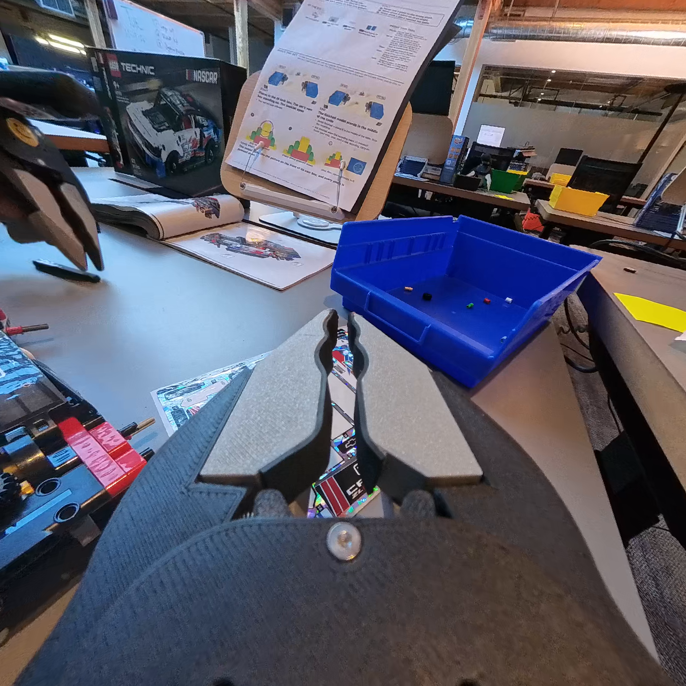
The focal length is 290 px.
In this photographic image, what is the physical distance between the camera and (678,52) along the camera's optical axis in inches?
165.00

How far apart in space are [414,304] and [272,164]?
0.393 m

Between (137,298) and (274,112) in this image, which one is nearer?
(137,298)

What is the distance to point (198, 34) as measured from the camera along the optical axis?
2794 millimetres

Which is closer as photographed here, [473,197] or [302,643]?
[302,643]

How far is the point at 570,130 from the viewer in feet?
15.860

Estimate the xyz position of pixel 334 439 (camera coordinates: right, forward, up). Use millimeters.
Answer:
(-6, 209, -70)

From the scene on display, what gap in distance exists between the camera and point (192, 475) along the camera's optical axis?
0.209ft

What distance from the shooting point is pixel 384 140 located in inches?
19.66

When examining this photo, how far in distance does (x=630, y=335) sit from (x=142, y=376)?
0.417 m

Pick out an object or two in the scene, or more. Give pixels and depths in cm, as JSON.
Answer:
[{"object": "sticker sheet", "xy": [193, 397], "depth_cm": 22.2}]

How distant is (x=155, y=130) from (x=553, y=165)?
5118mm

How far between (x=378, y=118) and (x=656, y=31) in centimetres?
706.3

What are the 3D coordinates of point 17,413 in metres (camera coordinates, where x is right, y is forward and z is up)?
(-0.143, 0.126, -0.031)

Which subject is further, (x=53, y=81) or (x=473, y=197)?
(x=473, y=197)

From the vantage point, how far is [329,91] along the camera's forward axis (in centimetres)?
52.1

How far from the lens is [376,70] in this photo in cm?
50.6

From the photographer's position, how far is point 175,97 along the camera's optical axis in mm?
626
